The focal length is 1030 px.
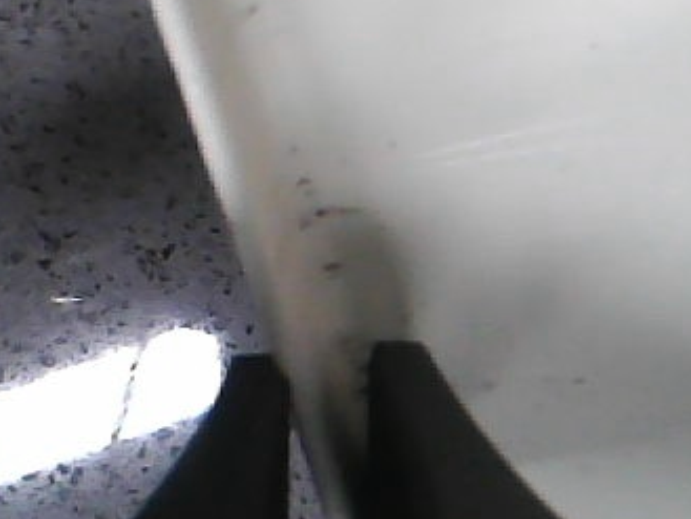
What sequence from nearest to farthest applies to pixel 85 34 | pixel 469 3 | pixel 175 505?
1. pixel 175 505
2. pixel 469 3
3. pixel 85 34

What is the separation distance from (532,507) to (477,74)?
0.057 metres

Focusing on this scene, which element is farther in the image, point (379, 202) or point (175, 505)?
point (379, 202)

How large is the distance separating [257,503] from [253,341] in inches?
4.66

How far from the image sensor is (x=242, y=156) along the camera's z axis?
0.126m

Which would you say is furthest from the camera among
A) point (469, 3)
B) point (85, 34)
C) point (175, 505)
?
point (85, 34)

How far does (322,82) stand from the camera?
126 mm

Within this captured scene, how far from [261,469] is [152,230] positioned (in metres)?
0.114

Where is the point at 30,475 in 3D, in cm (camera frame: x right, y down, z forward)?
(-6.1, 4.2, 20.5)

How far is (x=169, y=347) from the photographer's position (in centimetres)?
20.2

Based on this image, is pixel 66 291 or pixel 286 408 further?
pixel 66 291

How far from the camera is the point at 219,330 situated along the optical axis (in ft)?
0.663

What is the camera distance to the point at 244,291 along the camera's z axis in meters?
0.201

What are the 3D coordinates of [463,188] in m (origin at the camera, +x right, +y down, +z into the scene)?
(0.014, -0.009, 0.127)

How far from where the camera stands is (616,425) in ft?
0.448

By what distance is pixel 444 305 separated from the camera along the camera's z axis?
13.0 centimetres

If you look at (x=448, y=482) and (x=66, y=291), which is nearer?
(x=448, y=482)

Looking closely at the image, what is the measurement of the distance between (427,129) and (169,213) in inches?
3.29

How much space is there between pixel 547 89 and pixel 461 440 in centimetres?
5.0

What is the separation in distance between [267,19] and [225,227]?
0.257 feet

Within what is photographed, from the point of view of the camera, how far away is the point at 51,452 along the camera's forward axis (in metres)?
0.205

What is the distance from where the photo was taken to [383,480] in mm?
106

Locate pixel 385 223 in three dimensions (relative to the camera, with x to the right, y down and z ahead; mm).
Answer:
(5, -4, 128)
